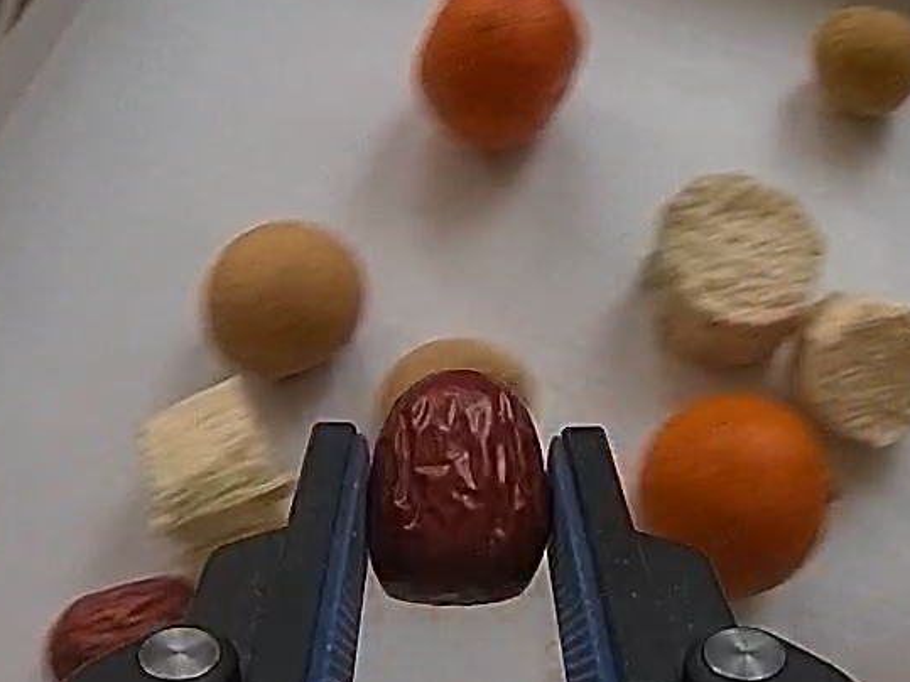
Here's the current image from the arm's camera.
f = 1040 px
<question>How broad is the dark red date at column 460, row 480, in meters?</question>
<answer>Roughly 0.020 meters.</answer>
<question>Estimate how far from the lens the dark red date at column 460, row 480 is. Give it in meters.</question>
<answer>0.111 meters.</answer>
